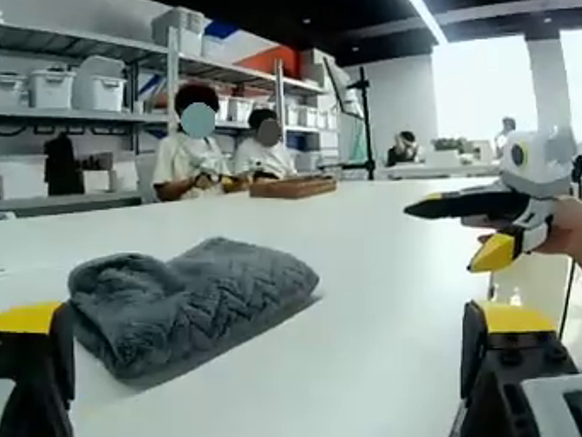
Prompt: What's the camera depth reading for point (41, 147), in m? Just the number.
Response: 2.34

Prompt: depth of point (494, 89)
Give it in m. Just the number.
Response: 4.81

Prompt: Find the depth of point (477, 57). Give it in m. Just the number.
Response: 4.83

